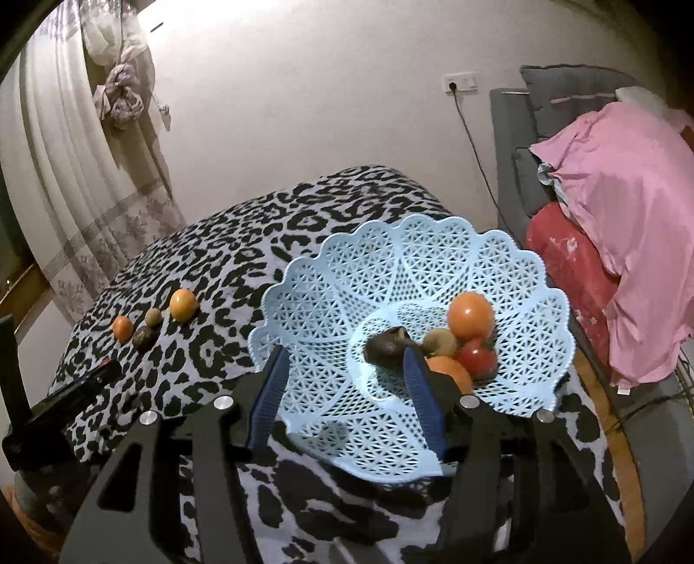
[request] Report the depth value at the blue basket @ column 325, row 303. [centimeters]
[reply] 23.5
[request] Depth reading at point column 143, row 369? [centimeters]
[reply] 25.2
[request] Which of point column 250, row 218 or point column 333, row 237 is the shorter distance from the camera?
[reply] point column 333, row 237
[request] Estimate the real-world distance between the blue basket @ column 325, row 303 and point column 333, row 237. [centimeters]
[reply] 6.1
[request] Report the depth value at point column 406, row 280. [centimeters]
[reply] 24.5
